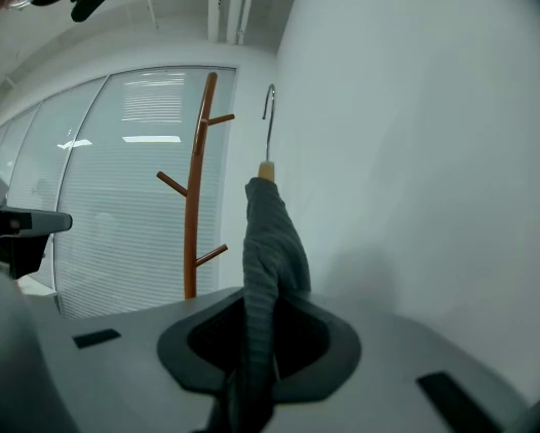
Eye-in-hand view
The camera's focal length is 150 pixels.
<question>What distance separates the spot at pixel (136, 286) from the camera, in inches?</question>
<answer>Its depth is about 21.9 inches.</answer>
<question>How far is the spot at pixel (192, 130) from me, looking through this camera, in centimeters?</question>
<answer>The camera is 70.0 centimeters from the spot at pixel (192, 130).</answer>
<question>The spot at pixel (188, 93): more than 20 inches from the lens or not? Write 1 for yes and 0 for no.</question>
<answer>1</answer>
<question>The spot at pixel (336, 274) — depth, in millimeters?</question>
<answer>It's about 337 millimeters away.</answer>
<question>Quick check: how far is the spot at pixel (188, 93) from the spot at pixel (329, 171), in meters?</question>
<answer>Approximately 0.971 meters.</answer>
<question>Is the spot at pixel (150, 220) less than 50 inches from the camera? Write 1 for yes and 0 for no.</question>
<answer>1</answer>
